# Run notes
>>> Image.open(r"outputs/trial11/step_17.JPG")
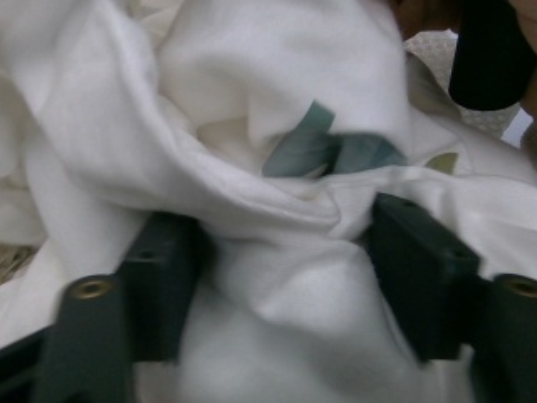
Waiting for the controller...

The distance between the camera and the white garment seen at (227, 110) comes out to 9.8 cm.
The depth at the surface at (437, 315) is 7.6 cm.
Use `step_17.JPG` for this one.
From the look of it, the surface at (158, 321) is 7.0 cm from the camera.
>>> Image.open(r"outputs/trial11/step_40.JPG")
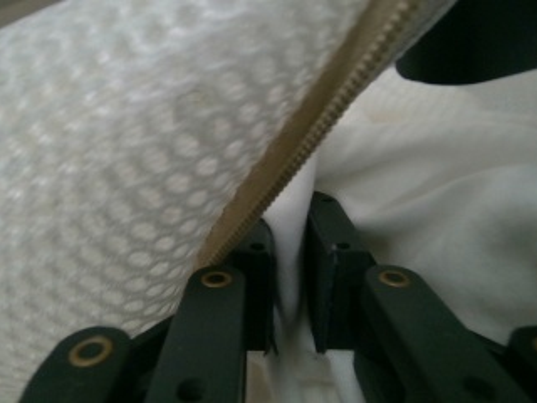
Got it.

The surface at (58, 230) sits 8.7 cm from the camera.
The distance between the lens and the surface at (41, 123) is 7.9 cm.
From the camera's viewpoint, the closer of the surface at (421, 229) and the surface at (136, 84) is the surface at (136, 84).
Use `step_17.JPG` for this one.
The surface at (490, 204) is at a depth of 10.9 cm.
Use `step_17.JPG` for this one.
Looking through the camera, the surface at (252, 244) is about 8.6 cm away.
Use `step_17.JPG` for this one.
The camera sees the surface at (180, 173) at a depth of 8.0 cm.
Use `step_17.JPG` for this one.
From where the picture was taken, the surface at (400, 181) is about 11.2 cm away.
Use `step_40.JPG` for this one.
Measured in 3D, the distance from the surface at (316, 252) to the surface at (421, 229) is 6.1 cm.
